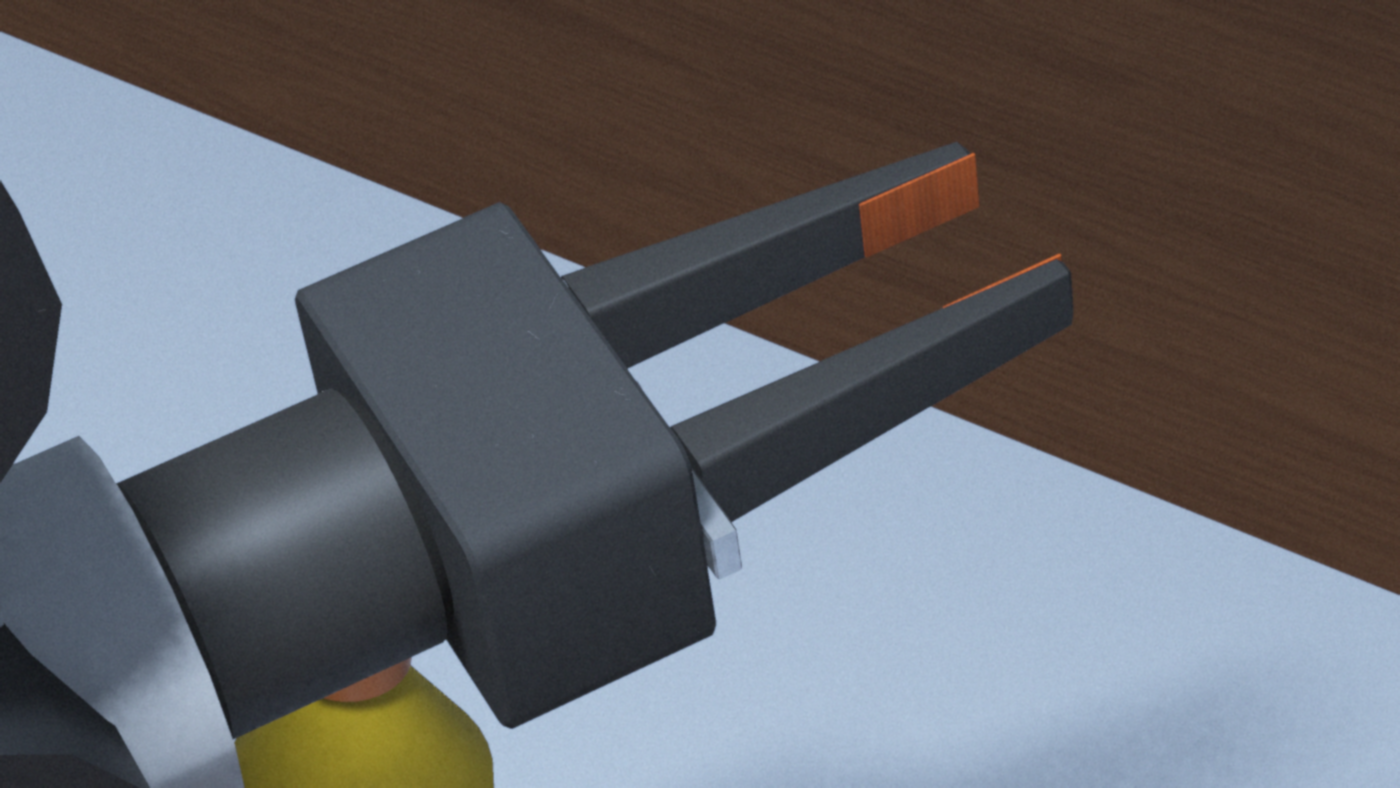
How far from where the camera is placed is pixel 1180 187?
96.35 inches

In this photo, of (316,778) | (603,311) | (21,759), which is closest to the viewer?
(21,759)

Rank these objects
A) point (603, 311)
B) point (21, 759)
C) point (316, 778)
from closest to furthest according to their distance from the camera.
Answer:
point (21, 759) < point (603, 311) < point (316, 778)

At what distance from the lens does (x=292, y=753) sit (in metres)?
1.08

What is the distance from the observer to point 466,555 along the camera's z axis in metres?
0.85

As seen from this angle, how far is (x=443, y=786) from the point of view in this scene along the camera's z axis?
42.78 inches

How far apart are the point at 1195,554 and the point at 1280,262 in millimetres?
1073

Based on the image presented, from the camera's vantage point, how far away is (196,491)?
0.87 metres

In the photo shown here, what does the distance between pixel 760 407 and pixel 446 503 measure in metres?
0.07

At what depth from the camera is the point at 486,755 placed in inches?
43.58

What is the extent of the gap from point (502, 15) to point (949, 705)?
1313mm

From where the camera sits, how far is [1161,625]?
1.32 meters

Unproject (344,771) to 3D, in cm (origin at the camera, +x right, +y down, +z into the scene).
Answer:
(-8.7, 9.2, 107.5)

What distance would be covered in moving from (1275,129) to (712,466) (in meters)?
1.64

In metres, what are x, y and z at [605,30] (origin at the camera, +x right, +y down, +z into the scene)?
(-0.055, -0.211, 2.550)

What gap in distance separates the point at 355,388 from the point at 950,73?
5.440ft

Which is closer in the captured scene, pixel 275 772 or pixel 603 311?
pixel 603 311

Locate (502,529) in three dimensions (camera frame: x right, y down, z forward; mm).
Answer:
(-38, 26, 856)

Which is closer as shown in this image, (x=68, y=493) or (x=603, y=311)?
(x=68, y=493)

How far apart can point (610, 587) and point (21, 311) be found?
172mm

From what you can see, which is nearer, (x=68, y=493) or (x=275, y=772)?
(x=68, y=493)

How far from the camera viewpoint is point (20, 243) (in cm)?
73.6

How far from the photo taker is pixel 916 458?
137.8cm
